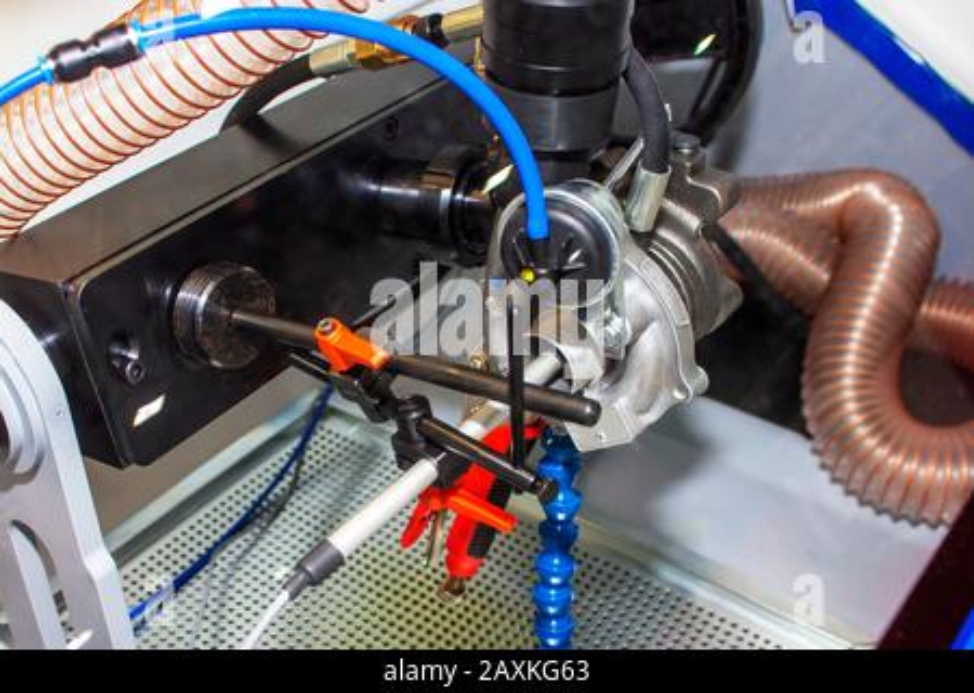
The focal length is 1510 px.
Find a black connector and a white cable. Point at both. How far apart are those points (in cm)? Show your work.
Black connector: at (94, 55), depth ~ 68.2 cm
White cable: at (265, 622), depth ~ 74.0 cm
Difference across the image ~ 27.5 cm
Depth difference = 74.0 - 68.2 = 5.8 cm
Distance = sqrt(difference across the image**2 + depth difference**2) = sqrt(27.5**2 + 5.8**2) = 28.1 cm
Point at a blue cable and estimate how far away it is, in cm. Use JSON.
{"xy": [239, 525], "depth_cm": 110.4}
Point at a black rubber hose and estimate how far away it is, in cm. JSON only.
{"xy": [650, 113], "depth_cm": 74.4}
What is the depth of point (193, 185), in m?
0.820
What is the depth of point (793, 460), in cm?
116.4
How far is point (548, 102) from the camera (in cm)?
73.3
